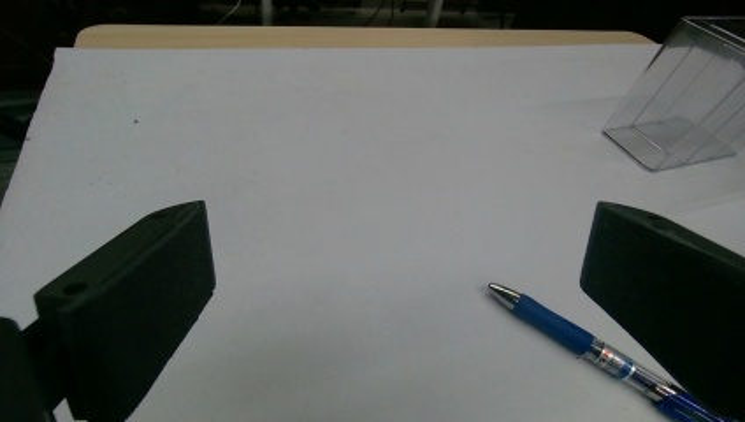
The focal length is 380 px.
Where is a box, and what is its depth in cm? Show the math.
Location: (686, 97)
Edges: (672, 34), (672, 167)
Size in pixels = 167 - 34 = 133 px
Real size ≈ 10.9 cm
Distance from the camera = focal length · real size / size in pixels = 380 · 10.9 / 133 = 31.1 cm
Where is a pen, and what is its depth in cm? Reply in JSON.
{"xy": [580, 338], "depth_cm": 18.9}
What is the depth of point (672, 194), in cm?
30.3
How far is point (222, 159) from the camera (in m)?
0.248
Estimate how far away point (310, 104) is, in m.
0.306
